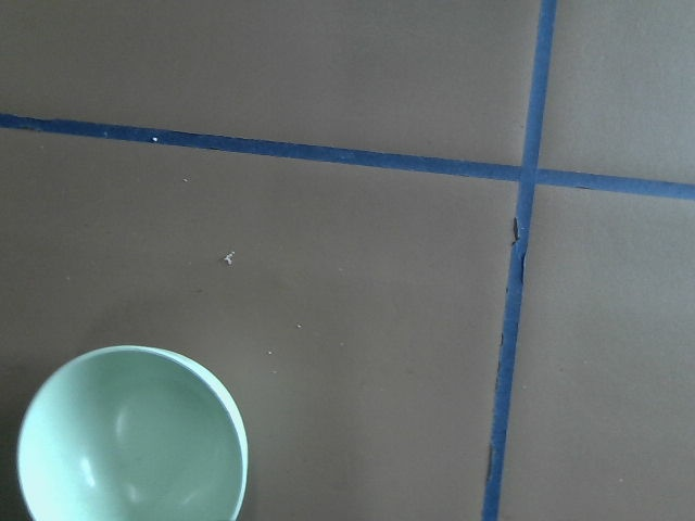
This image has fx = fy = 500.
Q1. At what distance from the camera does the point at <267, 306> appear in centimetres?
A1. 33.7 cm

Q2. Along the viewing direction, how far away is the point at <14, 365> in centimetres?
A2. 34.9 cm

Q3. How far from the point at <267, 306> is the point at <557, 490> in centimetres?
A3. 22.4 cm

Q4. How far does the point at <557, 490> lie from the point of view of this shot in centimetres?
A4. 32.6 cm

